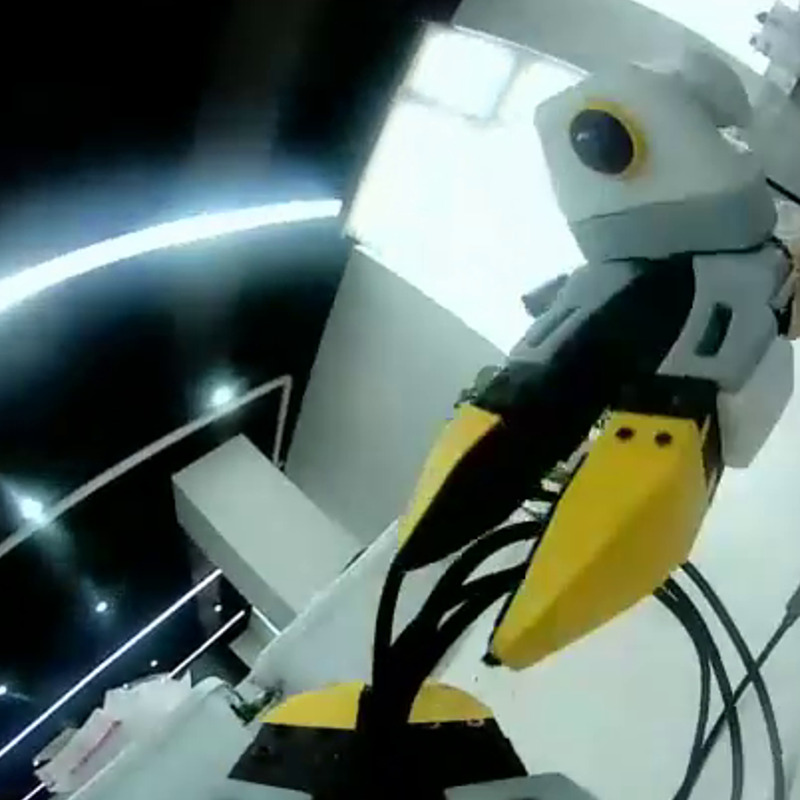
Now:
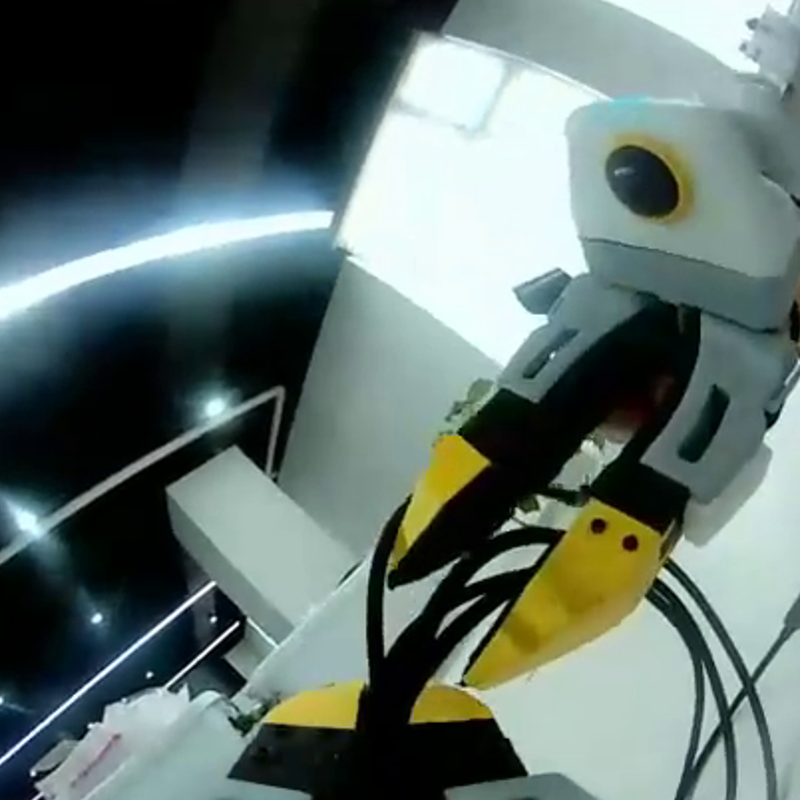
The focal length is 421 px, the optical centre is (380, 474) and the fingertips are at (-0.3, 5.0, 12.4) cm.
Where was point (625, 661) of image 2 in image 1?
[627, 656]
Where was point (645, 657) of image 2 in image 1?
[648, 650]
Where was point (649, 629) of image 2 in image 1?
[655, 624]
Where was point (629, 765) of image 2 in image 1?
[632, 759]
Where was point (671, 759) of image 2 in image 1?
[673, 756]
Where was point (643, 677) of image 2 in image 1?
[644, 672]
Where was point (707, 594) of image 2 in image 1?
[712, 582]
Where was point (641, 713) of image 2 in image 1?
[645, 706]
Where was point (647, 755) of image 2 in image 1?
[651, 749]
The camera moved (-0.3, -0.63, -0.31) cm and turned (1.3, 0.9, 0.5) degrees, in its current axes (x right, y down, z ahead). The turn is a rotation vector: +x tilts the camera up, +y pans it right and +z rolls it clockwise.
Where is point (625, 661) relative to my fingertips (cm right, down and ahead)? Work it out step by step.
Match in image 1: (627, 656)
Lens distortion: too large to triangulate
Depth: about 26.6 cm
Right of the camera: about 19.3 cm
Down from the camera: about 14.7 cm
Offset = (right, down, depth) - fingertips = (19.3, 14.7, 26.6) - (-0.3, 5.0, 12.4) = (19.6, 9.7, 14.2) cm
Between the fingers? no
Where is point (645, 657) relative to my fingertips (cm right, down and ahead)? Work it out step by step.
Match in image 1: (648, 650)
Lens distortion: too large to triangulate
Depth: about 24.6 cm
Right of the camera: about 19.8 cm
Down from the camera: about 13.7 cm
Offset = (right, down, depth) - fingertips = (19.8, 13.7, 24.6) - (-0.3, 5.0, 12.4) = (20.1, 8.7, 12.2) cm
Between the fingers? no
